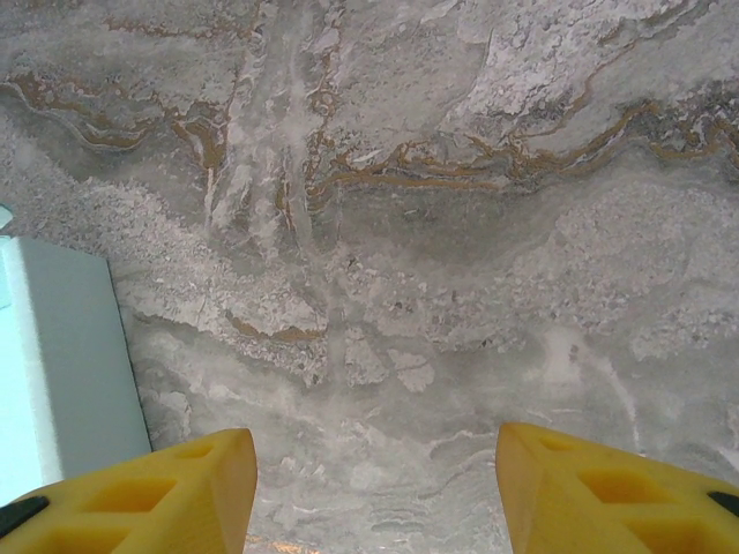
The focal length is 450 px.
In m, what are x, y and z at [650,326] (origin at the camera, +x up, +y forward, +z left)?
(-0.014, 0.133, -0.083)

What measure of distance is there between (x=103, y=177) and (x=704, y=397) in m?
0.231

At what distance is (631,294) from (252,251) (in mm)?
128

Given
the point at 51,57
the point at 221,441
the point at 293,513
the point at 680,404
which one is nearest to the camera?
the point at 221,441

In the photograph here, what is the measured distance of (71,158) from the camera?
0.640 ft

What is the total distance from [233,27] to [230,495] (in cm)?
17.6

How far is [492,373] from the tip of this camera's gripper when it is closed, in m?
0.062

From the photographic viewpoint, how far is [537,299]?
0.465ft

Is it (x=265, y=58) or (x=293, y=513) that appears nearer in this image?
(x=293, y=513)

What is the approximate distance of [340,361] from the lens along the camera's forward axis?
155 millimetres

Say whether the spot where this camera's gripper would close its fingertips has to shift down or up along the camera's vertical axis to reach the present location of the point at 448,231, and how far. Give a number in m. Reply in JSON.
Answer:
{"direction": "up", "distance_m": 0.051}

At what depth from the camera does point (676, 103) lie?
0.451ft

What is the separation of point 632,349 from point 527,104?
3.32 inches

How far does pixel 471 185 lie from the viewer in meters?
0.151

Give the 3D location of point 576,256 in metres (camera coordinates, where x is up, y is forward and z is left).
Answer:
(0.006, 0.140, -0.064)

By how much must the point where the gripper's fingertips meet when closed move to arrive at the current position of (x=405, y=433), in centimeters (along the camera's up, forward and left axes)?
(-1.6, 5.4, -1.0)

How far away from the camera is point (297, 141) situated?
169 millimetres

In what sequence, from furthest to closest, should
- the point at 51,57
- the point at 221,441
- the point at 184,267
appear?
the point at 51,57 > the point at 184,267 > the point at 221,441

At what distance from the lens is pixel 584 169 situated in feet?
0.467

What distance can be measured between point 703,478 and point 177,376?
0.530 ft

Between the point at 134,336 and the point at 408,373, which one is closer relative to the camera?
the point at 408,373

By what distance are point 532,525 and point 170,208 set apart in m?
0.165

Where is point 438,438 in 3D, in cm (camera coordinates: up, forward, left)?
(-5.2, 14.4, -2.2)

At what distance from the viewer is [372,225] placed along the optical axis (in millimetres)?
158

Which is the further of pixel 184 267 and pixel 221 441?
pixel 184 267

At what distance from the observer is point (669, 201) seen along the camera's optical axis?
0.444 feet

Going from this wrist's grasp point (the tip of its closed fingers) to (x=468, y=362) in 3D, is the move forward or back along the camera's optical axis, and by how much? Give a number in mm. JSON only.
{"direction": "forward", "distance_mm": 51}
